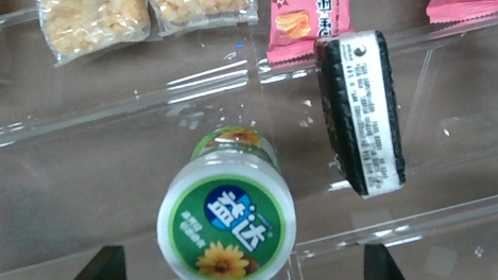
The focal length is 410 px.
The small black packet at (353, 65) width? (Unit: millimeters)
34 millimeters
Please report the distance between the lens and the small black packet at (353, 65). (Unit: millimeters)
179 millimeters
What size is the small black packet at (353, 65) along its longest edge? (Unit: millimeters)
75 millimeters
